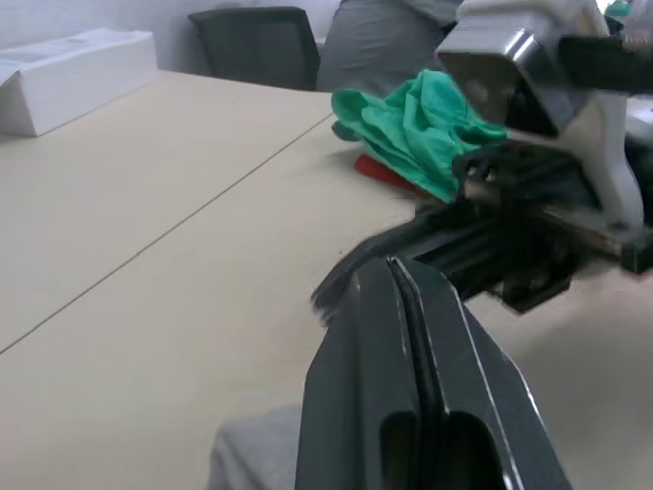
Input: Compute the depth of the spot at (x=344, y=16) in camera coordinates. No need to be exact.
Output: Looks like 0.86 metres.
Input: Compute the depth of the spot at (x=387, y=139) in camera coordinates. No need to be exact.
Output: Looks like 0.38 metres.
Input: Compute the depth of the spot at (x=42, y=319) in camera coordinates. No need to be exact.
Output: Looks like 0.24 metres.
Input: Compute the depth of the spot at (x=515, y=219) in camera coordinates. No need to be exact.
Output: Looks like 0.15 metres.
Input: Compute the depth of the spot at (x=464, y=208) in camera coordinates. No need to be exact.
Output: Looks like 0.16 metres.
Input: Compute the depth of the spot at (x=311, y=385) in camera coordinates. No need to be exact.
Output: Looks like 0.07 metres.
